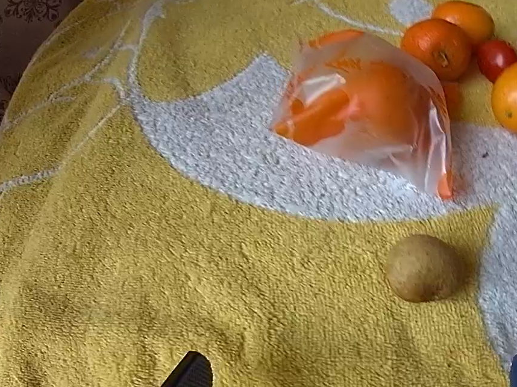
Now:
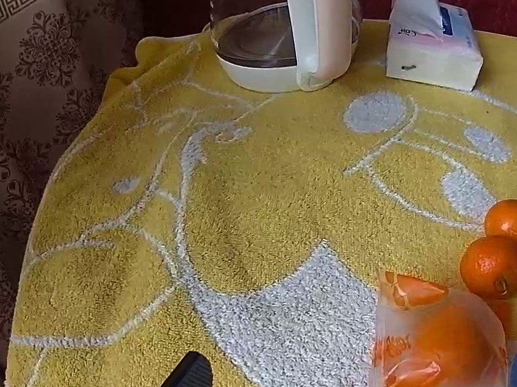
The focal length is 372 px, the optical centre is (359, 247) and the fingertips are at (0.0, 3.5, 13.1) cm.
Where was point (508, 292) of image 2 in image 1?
[452, 71]
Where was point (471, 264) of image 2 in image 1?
[409, 42]
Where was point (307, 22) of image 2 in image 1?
out of view
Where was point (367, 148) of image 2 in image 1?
out of view
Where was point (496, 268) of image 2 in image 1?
[435, 40]
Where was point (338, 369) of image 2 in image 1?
[264, 147]
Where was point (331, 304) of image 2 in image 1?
[264, 95]
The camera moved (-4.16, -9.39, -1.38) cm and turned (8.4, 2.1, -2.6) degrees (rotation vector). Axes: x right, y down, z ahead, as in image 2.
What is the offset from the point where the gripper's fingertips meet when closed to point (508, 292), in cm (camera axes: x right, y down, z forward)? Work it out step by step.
Match in image 1: (452, 71)
Lens distortion: too large to triangulate
Depth ≈ 20.7 cm
Right of the camera ≈ 8.8 cm
Down from the camera ≈ 2.7 cm
Offset = (right, down, depth) - fingertips = (8.8, 2.7, 20.7) - (0.0, 3.5, 13.1) = (8.8, -0.8, 7.6) cm
Would closing now pinch that exact spot? no
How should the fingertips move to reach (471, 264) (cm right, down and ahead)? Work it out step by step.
Match in image 1: (409, 42)
Lens distortion: too large to triangulate
Depth ≈ 20.8 cm
Right of the camera ≈ 6.5 cm
Down from the camera ≈ 1.0 cm
Offset = (right, down, depth) - fingertips = (6.5, 1.0, 20.8) - (0.0, 3.5, 13.1) = (6.5, -2.5, 7.7) cm
Would closing now pinch that exact spot? no
